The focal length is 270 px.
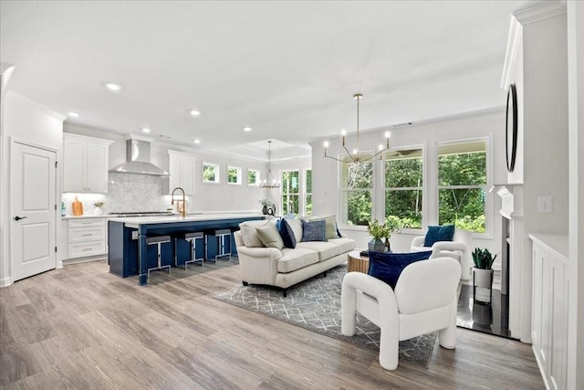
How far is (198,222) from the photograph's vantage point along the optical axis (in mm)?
4871

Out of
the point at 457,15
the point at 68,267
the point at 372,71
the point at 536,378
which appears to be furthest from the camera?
the point at 68,267

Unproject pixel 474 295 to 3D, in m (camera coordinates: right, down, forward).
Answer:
(2.33, 1.28, 3.46)

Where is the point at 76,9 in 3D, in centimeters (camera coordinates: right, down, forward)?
(-180, -155, 226)

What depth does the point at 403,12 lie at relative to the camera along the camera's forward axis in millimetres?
2285

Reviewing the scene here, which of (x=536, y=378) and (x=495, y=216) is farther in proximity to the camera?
(x=495, y=216)

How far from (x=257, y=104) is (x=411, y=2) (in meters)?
2.77

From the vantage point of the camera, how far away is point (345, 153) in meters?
6.82

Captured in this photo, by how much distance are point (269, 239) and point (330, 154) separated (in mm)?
3813

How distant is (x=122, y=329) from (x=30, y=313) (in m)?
1.27

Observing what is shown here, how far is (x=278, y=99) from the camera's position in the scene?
13.9 feet

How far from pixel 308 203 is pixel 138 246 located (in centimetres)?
577

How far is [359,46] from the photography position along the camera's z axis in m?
2.79

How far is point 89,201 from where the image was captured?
233 inches

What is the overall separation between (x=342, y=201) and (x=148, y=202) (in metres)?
4.96

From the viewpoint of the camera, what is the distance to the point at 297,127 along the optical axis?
19.4ft

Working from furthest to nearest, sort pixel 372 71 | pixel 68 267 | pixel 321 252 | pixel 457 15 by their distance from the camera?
pixel 68 267 > pixel 321 252 > pixel 372 71 > pixel 457 15

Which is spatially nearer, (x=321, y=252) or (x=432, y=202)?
(x=321, y=252)

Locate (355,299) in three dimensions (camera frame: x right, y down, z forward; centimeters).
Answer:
(58, 95, 247)

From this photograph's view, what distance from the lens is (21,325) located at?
2709 mm

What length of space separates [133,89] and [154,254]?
9.06ft

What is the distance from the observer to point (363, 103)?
175 inches

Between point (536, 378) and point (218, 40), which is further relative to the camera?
point (218, 40)
